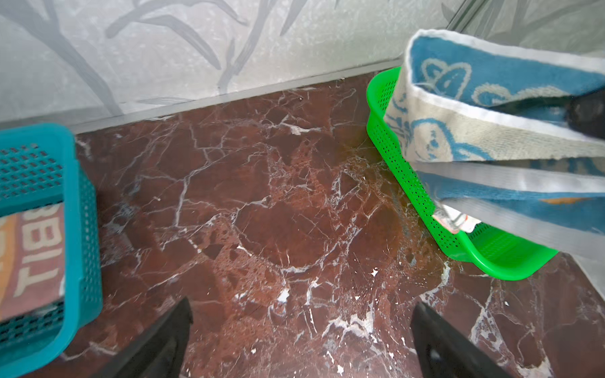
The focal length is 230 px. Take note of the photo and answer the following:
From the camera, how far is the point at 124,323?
31.3 cm

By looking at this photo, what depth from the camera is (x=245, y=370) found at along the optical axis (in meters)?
0.31

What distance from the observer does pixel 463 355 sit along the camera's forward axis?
0.217 ft

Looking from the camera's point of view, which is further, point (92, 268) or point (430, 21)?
point (430, 21)

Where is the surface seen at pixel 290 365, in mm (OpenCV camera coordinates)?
(-17, 235, 324)

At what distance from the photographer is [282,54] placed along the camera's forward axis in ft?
1.57

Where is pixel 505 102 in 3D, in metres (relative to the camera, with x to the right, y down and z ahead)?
(0.135, -0.054, 0.151)

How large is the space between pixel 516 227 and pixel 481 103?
8.4 cm

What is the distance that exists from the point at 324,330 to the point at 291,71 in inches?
19.43

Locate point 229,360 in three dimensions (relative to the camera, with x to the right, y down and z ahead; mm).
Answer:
(-101, 222, 316)

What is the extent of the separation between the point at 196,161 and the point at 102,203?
155 millimetres

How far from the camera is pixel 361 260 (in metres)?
0.39

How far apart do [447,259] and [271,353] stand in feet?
1.11

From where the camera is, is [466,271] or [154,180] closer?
[154,180]

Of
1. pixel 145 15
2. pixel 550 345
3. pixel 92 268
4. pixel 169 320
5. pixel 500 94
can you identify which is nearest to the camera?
pixel 169 320

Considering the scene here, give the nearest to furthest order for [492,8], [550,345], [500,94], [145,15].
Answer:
[500,94]
[145,15]
[550,345]
[492,8]

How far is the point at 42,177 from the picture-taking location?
0.33 metres

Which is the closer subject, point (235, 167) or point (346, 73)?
point (235, 167)

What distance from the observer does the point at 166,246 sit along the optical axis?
14.01 inches

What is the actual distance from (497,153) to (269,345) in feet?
1.12

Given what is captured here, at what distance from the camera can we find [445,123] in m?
0.16

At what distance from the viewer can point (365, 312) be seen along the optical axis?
365 millimetres
